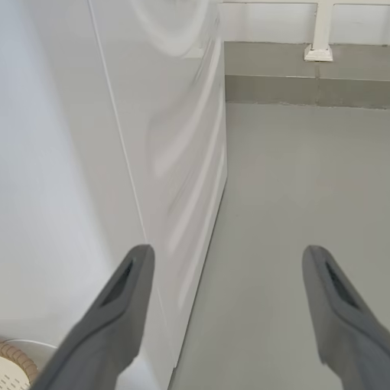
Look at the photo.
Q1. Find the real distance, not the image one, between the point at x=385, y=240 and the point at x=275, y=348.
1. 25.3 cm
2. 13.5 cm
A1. 1

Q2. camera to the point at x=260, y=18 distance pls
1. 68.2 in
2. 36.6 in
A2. 2

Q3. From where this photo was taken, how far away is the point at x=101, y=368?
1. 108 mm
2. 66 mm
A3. 2

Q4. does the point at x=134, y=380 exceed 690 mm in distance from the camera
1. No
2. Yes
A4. 1

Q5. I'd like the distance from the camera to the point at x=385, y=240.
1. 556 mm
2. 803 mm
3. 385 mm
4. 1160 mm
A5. 1

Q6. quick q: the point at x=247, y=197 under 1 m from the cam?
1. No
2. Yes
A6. 2

